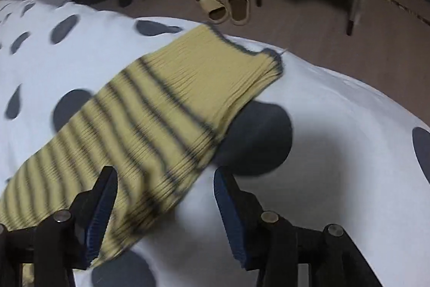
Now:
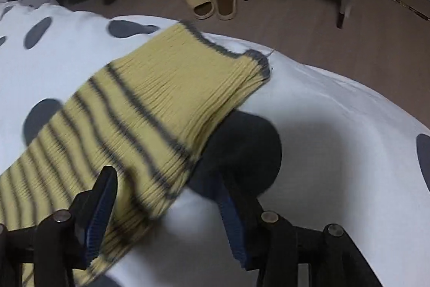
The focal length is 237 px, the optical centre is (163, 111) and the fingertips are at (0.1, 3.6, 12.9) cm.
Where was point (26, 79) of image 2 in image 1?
[53, 71]
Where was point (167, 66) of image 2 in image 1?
[194, 59]
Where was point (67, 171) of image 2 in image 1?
[99, 153]
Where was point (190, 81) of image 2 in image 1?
[215, 73]
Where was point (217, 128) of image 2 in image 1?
[238, 115]
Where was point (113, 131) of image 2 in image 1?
[146, 116]
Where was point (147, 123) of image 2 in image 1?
[177, 108]
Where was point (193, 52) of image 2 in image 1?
[217, 50]
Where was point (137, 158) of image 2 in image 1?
[168, 139]
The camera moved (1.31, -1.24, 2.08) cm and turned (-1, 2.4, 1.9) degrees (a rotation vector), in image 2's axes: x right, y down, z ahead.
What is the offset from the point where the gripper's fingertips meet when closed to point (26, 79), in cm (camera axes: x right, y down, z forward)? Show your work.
In image 1: (53, 71)
Lens distortion: too large to triangulate
Estimated depth ≈ 26.7 cm
Right of the camera ≈ -17.7 cm
Down from the camera ≈ -4.2 cm
Offset = (right, down, depth) - fingertips = (-17.7, -4.2, 26.7) - (0.1, 3.6, 12.9) = (-17.8, -7.8, 13.8) cm
Between the fingers? no
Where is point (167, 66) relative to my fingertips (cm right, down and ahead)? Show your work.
In image 1: (194, 59)
Lens distortion: too large to triangulate
Estimated depth ≈ 16.4 cm
Right of the camera = (x - centre x) × depth / focal length = (167 - 163) × 16.4 / 237 = 0.3 cm
Down from the camera = (y - centre y) × depth / focal length = (66 - 111) × 16.4 / 237 = -3.1 cm
Offset = (right, down, depth) - fingertips = (0.3, -3.1, 16.4) - (0.1, 3.6, 12.9) = (0.2, -6.7, 3.5) cm
Between the fingers? no
